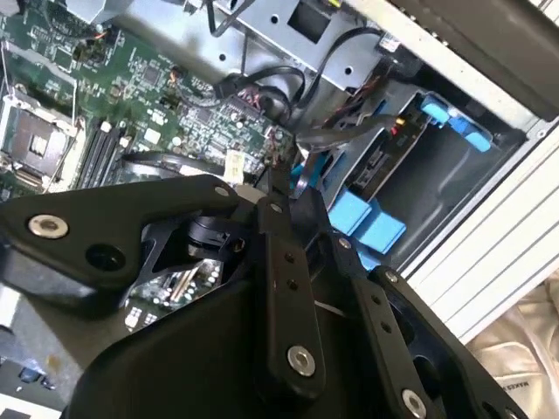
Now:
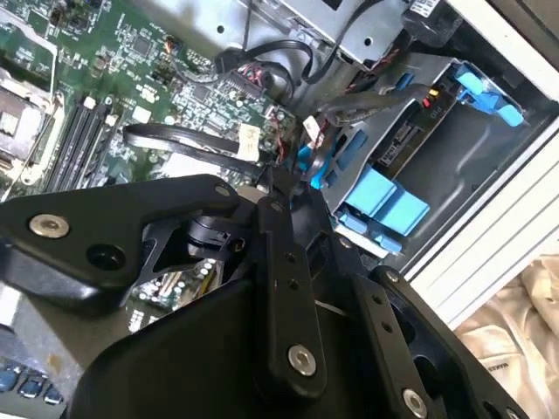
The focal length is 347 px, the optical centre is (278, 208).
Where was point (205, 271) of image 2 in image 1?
[212, 279]
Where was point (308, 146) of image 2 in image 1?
[302, 165]
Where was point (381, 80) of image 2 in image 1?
[366, 104]
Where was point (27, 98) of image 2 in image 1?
[54, 123]
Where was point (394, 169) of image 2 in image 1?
[369, 191]
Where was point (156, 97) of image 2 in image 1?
[165, 120]
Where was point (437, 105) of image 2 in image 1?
[403, 133]
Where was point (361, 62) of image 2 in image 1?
[343, 89]
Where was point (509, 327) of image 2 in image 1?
[532, 345]
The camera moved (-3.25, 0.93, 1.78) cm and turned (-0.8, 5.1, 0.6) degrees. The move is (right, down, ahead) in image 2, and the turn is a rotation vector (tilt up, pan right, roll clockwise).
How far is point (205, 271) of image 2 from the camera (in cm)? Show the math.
Match in image 1: (212, 279)
Lens distortion: small
With the camera's turn undone = (212, 279) rotated by (0.8, -5.1, -0.6) degrees = (180, 276)
Parallax in x = 180 - 205 = -25 px
Pixels from centre = 180 - 278 = -98 px
Depth = (focal length × move right - pixels from centre × move ahead) / parallax = (347 × (-3.25) - (-98) × 1.78) / (-25) = (-1127.75 - (-174.44)) / (-25) = -953.31 / (-25) = 38.1 cm
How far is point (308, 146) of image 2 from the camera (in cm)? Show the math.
Match in image 1: (302, 165)
Lens distortion: small
With the camera's turn undone = (302, 165) rotated by (0.8, -5.1, -0.6) degrees = (271, 160)
Parallax in x = 271 - 308 = -37 px
Pixels from centre = 271 - 278 = -7 px
Depth = (focal length × move right - pixels from centre × move ahead) / parallax = (347 × (-3.25) - (-7) × 1.78) / (-37) = (-1127.75 - (-12.46)) / (-37) = -1115.29 / (-37) = 30.1 cm
